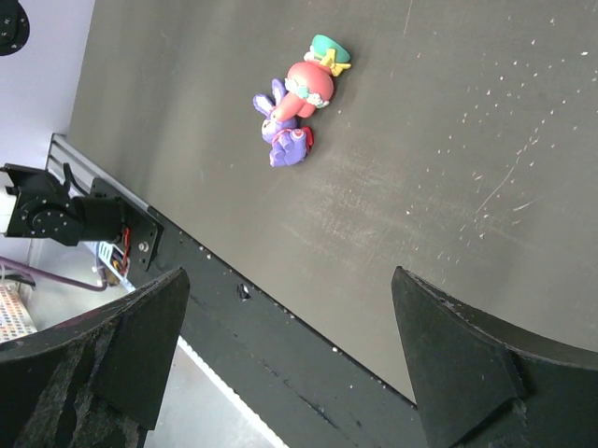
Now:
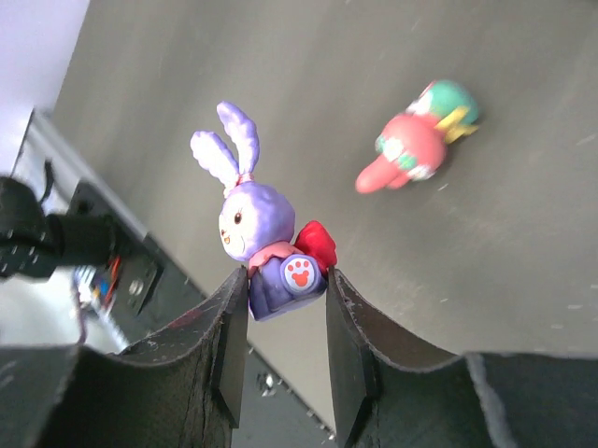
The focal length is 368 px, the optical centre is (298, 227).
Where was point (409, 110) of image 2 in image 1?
[305, 58]
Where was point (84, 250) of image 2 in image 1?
[101, 222]
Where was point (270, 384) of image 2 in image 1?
[247, 290]
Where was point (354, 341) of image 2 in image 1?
on the gripper
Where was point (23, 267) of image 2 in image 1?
[57, 229]
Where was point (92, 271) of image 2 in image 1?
[111, 247]
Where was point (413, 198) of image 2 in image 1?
[322, 124]
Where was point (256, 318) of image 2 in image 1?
moved
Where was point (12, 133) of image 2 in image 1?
[38, 154]
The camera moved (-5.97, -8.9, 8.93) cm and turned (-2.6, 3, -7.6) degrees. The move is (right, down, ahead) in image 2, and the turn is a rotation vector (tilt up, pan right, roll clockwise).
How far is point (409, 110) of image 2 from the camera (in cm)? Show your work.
Same point in image 1: (305, 58)
Lens distortion: small
Corrected for the turn = (305, 58) rotated by (2.6, -3, 7.6) degrees = (310, 39)
Parallax in x = 310 - 409 = -99 px
Pixels from centre = 310 - 298 = 12 px
Depth = (focal length * move right - pixels from centre * move ahead) / parallax = (368 * (-5.97) - 12 * 8.93) / (-99) = (-2196.96 - 107.16) / (-99) = -2304.12 / (-99) = 23.3 cm
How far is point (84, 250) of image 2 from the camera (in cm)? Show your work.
Same point in image 1: (101, 222)
Lens distortion: small
Corrected for the turn = (101, 222) rotated by (2.6, -3, 7.6) degrees = (78, 177)
Parallax in y = 177 - 250 = -73 px
Pixels from centre = 177 - 227 = -50 px
Depth = (focal length * move down - pixels from centre * move ahead) / parallax = (368 * (-8.9) - (-50) * 8.93) / (-73) = (-3275.2 - (-446.5)) / (-73) = -2828.7 / (-73) = 38.7 cm
